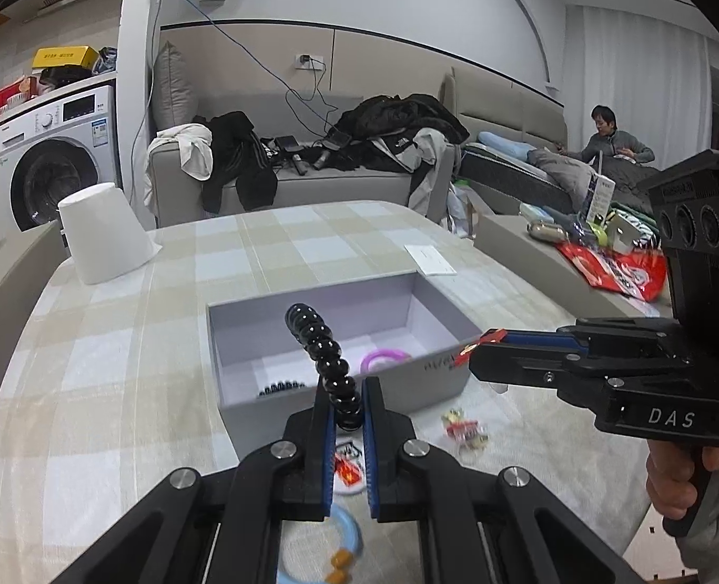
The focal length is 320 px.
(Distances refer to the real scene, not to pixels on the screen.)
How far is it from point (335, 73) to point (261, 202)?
44.44 inches

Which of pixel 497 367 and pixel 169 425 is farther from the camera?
pixel 169 425

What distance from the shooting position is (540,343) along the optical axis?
0.142 m

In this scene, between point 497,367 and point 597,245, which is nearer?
point 497,367

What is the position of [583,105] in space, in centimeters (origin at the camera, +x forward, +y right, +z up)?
(245.6, 244.2, 205.7)

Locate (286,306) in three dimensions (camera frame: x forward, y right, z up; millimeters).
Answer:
(247, -57, -11)

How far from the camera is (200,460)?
175 mm

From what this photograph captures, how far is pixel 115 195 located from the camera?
33.5 cm

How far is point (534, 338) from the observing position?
0.145m

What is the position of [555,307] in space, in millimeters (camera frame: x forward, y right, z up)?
(385, 268, -18)

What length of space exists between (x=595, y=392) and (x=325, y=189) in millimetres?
1250

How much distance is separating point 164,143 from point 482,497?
1.248 meters

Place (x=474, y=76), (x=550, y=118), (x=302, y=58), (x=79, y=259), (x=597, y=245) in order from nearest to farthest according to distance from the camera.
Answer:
1. (x=79, y=259)
2. (x=597, y=245)
3. (x=302, y=58)
4. (x=474, y=76)
5. (x=550, y=118)

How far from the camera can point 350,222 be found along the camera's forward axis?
0.555 metres

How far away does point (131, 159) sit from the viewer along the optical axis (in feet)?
3.264

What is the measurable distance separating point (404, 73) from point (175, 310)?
2.153 m

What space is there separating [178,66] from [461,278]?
4.585ft

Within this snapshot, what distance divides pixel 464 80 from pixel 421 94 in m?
0.822

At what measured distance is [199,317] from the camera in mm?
302

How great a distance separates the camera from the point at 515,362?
0.422ft

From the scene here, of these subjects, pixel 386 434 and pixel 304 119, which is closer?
pixel 386 434

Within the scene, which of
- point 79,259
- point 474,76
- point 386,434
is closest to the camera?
point 386,434

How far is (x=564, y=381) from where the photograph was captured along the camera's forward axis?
0.358 feet
